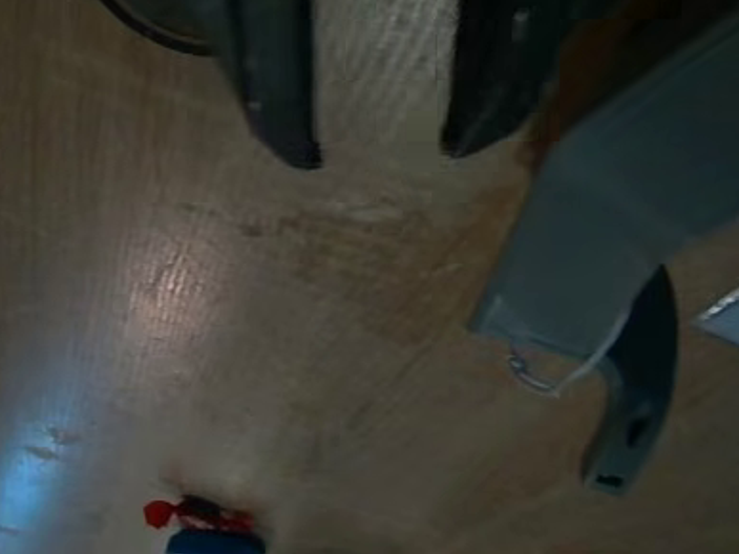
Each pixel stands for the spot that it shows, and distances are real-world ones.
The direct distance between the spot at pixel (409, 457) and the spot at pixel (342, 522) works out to 11.6 cm.
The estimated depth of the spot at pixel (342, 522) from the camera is 43.9 cm.
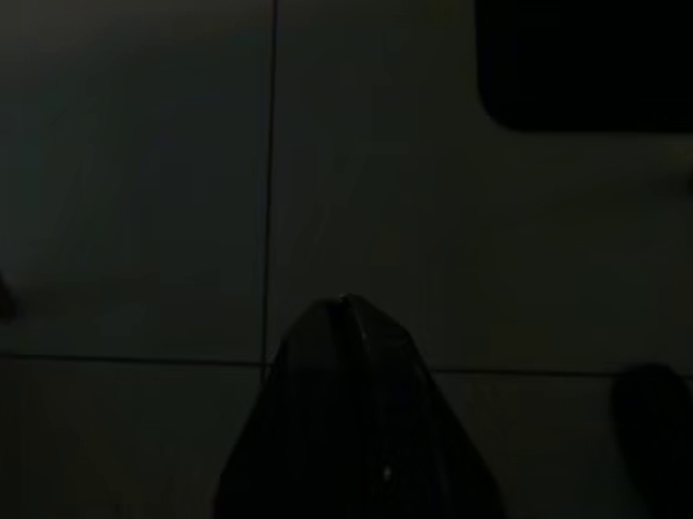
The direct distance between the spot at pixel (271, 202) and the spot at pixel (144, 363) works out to 18.4 cm.
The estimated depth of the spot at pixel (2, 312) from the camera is 63.3 cm.
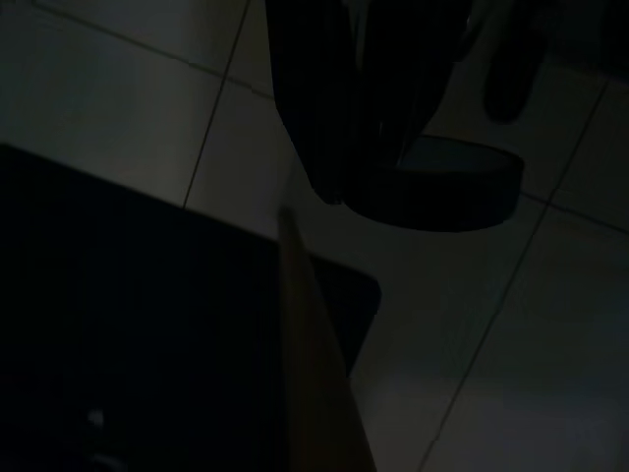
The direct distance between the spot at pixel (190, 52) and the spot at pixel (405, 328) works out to 60.3 cm.
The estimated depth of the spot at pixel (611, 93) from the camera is 61.2 cm.
